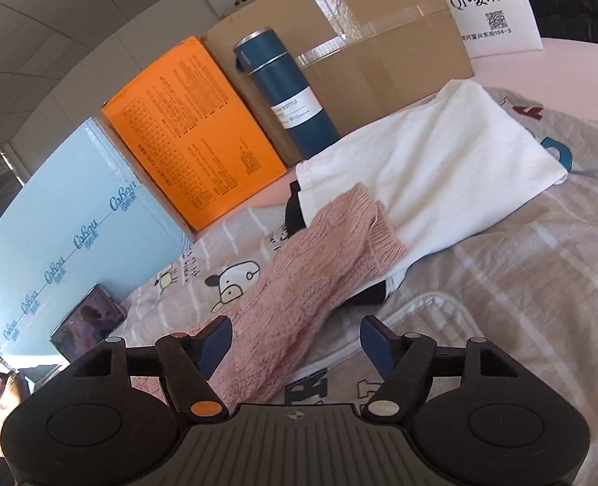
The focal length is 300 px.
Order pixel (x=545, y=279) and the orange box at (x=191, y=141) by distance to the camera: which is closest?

pixel (x=545, y=279)

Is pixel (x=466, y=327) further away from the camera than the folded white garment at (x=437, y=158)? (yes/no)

no

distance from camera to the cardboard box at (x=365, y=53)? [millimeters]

408 millimeters

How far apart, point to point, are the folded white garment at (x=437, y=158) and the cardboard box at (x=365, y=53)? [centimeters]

31.4 centimeters

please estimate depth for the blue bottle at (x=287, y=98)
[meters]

0.366 meters

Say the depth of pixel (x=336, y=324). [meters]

0.199 meters

